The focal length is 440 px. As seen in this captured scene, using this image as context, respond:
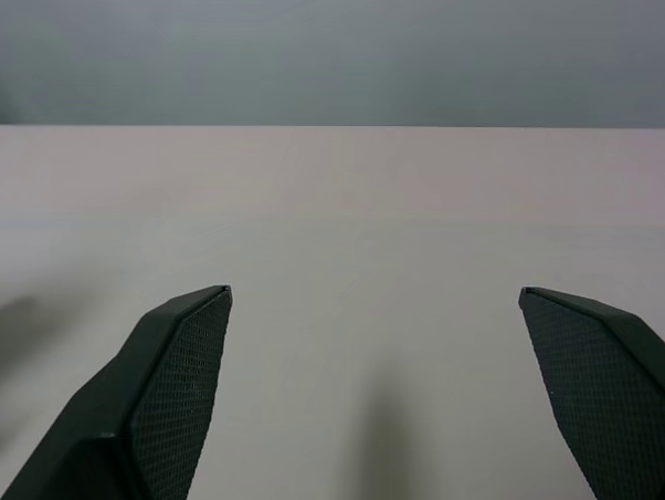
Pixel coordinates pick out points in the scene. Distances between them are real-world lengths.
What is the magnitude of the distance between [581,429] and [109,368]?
0.080 meters

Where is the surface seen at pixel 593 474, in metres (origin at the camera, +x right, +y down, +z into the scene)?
(0.044, 0.038, 0.073)

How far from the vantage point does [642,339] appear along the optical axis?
2.72 inches

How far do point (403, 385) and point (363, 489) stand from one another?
0.041 meters

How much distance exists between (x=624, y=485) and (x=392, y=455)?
0.091m

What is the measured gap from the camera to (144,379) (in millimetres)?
60

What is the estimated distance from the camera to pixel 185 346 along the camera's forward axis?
73 millimetres

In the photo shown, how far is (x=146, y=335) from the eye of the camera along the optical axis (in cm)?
6.9

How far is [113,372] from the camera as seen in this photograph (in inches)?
2.45

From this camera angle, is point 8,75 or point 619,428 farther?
point 8,75

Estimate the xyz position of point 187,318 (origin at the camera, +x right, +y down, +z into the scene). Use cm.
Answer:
(-2.5, 1.2, 7.5)

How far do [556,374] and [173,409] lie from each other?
0.236ft

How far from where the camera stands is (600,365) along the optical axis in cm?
7.3

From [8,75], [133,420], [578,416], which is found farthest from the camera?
[8,75]

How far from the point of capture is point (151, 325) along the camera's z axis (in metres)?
0.072

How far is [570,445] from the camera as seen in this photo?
0.263 feet

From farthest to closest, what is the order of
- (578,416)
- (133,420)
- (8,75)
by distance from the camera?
1. (8,75)
2. (578,416)
3. (133,420)

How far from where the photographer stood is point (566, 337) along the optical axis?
83 millimetres

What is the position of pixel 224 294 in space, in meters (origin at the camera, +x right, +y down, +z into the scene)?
(-0.024, 0.010, 0.096)

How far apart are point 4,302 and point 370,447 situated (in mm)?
201

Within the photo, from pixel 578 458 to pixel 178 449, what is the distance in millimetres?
70

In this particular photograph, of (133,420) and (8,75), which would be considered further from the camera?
(8,75)
